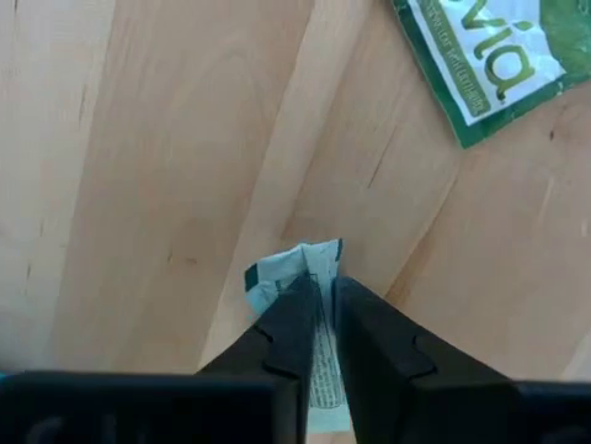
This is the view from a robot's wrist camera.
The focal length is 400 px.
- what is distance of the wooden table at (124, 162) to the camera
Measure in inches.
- 3.9 in
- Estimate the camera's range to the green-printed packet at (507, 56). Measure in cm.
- 8.4 cm
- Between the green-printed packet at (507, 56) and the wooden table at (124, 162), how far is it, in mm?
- 90 mm
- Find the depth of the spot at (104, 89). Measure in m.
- 0.095 m
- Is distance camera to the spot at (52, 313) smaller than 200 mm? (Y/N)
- Y
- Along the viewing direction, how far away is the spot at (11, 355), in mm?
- 112 mm
